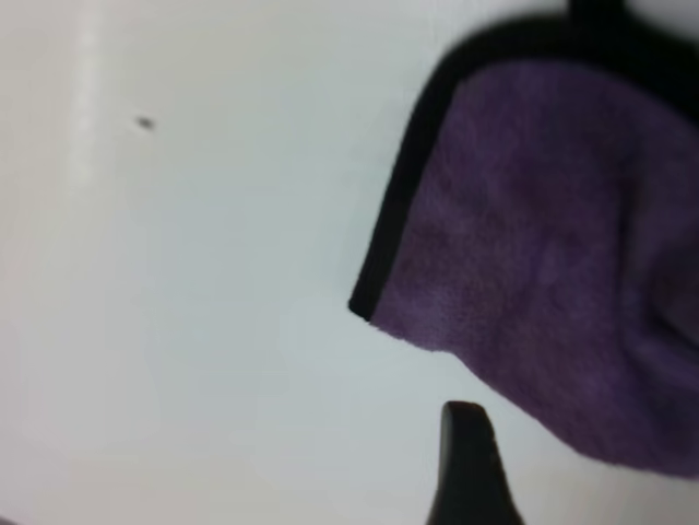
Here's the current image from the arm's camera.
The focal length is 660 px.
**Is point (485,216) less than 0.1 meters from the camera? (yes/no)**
No

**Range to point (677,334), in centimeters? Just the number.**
21.3

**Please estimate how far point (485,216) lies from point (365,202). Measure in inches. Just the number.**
1.7

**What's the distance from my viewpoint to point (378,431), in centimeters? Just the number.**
27.9

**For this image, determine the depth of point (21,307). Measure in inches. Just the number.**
11.5

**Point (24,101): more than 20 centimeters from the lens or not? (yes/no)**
Yes

